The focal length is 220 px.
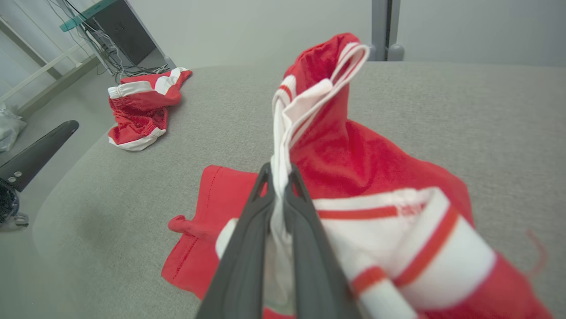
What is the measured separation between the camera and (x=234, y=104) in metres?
0.383

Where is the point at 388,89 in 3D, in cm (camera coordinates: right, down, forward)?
(15.5, -10.1, 31.5)

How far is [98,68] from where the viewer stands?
1938 mm

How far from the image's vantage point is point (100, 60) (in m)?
1.795

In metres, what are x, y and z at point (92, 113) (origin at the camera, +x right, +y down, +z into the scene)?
(-1.359, -0.317, 1.503)

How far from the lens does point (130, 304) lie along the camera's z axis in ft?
0.705

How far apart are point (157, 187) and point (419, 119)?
13.86 inches

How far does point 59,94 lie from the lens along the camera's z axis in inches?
79.27

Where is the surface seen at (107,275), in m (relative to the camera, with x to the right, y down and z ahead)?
(-0.201, 0.135, 0.240)

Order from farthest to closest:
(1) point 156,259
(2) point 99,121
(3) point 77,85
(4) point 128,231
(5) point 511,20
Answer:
(3) point 77,85
(2) point 99,121
(5) point 511,20
(4) point 128,231
(1) point 156,259

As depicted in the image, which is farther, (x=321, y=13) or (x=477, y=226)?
(x=321, y=13)

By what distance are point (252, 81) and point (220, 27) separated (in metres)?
0.366

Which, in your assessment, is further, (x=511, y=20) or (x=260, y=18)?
(x=260, y=18)

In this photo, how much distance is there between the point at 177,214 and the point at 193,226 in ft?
0.137

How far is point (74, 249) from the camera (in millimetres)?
278

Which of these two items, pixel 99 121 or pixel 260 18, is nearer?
pixel 260 18

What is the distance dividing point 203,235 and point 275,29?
0.596 meters

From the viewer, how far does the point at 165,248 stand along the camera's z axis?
237mm

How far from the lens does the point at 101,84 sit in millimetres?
1792

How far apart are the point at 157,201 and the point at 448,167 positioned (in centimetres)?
33.8

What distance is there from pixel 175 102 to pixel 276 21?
1.202 ft

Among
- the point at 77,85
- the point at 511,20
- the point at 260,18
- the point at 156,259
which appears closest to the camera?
the point at 156,259

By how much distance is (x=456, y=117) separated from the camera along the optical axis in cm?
25.2
